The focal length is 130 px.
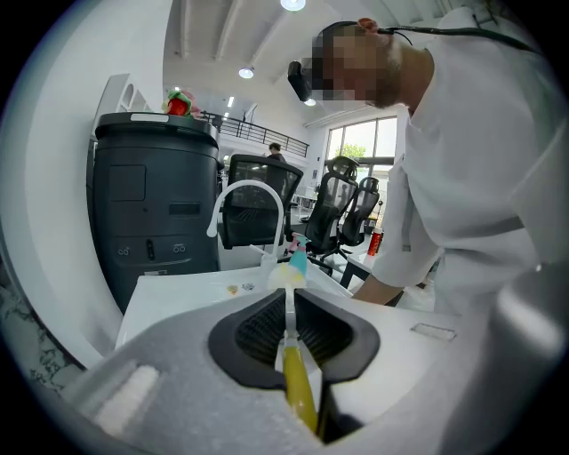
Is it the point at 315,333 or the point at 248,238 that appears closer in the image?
the point at 315,333

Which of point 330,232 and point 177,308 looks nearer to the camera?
point 177,308

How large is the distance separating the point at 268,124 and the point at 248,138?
1.101 meters

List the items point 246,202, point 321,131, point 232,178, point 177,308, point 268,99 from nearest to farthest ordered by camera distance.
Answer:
1. point 177,308
2. point 232,178
3. point 246,202
4. point 268,99
5. point 321,131

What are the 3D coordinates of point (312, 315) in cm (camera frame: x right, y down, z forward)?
(1.7, 6.2, 7.8)

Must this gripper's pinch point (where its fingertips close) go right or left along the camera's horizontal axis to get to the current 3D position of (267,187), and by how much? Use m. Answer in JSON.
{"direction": "left", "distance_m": 0.064}

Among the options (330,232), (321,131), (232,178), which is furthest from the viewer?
(321,131)

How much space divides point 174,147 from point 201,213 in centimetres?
26.5

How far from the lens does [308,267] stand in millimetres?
604

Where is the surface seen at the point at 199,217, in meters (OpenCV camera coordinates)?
(-0.348, -0.021, 0.481)

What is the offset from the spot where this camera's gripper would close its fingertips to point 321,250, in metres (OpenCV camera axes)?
(0.292, 0.185, 1.018)

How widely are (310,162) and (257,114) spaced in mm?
3279

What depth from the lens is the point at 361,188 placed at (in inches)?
53.20

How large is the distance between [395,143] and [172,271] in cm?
559.7

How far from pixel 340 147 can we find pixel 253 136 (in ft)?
12.151

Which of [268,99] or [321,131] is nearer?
[268,99]

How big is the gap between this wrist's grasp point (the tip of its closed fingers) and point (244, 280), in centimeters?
41.6

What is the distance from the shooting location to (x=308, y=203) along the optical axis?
12.956ft

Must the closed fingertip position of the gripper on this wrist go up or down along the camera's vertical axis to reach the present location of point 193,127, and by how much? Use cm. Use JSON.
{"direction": "up", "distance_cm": 36.1}

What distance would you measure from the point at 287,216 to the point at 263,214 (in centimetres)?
28.4

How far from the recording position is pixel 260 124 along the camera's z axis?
4.846m

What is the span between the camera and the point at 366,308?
0.209 feet

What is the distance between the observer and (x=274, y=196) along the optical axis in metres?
0.392

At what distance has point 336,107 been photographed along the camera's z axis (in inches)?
166.95

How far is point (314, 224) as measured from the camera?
3.564 ft

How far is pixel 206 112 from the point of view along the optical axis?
3.796 metres

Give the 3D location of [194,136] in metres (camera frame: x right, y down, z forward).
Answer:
(-0.330, -0.308, 0.374)
